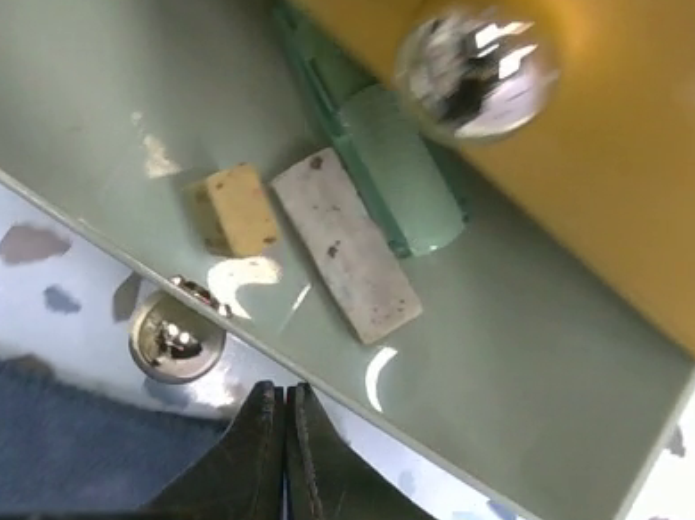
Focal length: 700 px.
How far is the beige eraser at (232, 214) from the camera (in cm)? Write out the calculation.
Real span ≈ 2.1 cm
Edges: (218, 174), (248, 256)
Span in pixels = sqrt((248 - 218)^2 + (256 - 174)^2) = 87 px
Depth = focal length * real span / span in pixels = 700 * 2.1 / 87 = 16.9 cm
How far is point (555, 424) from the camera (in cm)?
17.5
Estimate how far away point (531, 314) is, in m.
0.185
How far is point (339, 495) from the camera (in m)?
0.087
